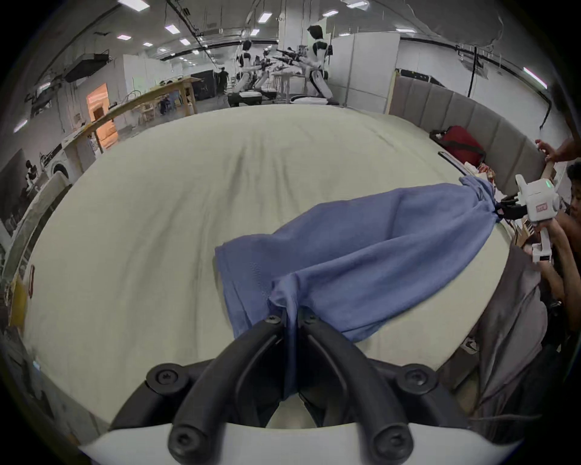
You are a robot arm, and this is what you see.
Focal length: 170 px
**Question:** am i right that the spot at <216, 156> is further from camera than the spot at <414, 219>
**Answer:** yes

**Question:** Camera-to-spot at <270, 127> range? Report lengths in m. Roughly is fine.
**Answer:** 0.42

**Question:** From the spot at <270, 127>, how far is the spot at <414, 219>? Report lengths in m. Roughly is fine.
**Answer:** 0.42

